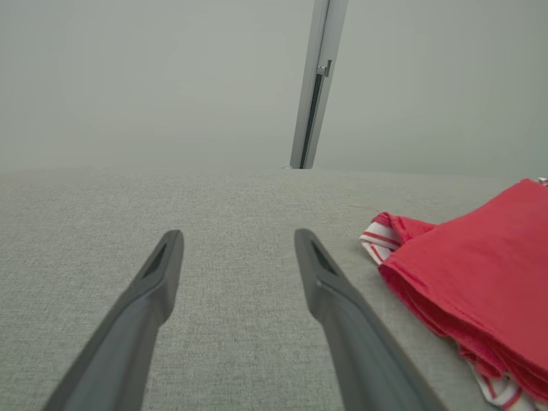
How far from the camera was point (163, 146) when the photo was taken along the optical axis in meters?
0.702

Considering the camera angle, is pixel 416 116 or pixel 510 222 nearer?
pixel 510 222

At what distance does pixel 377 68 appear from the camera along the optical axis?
26.18 inches

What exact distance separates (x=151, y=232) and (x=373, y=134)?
646 millimetres

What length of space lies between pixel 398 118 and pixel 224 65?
0.442m

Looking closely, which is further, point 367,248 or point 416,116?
point 416,116

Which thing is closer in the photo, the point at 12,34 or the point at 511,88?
the point at 12,34

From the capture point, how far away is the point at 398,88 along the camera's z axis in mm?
693

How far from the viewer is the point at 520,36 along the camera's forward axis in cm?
65.8

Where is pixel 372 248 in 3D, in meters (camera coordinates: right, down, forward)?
(0.087, 0.038, 0.254)

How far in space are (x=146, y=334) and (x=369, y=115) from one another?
2.465 ft

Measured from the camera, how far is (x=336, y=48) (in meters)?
0.638

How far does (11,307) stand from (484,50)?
0.928 meters

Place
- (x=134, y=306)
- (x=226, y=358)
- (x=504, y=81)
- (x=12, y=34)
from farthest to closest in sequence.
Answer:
(x=504, y=81) > (x=12, y=34) > (x=226, y=358) > (x=134, y=306)

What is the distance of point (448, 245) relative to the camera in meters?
0.247

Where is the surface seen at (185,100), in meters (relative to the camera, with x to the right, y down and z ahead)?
(-0.209, -0.249, 0.656)

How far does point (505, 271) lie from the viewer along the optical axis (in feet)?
0.728

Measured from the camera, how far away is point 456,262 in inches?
9.05

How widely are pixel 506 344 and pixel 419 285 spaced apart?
0.181 feet

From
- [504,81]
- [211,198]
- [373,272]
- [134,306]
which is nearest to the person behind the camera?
[134,306]

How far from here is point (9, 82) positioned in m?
0.577

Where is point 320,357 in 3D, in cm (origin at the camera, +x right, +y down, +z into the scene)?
(3.0, 9.7, 17.5)

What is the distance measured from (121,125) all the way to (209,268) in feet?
1.966
